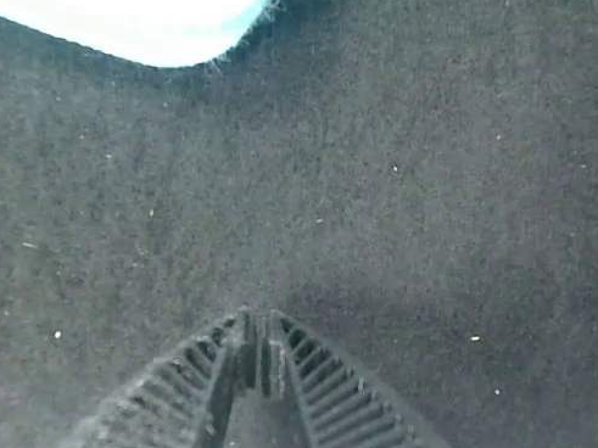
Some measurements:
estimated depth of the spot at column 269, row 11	0.145 metres
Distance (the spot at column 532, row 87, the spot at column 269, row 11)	0.071 metres
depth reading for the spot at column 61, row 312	0.138 metres
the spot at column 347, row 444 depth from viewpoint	0.089 metres
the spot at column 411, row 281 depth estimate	0.140 metres
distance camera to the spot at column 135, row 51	0.139 metres
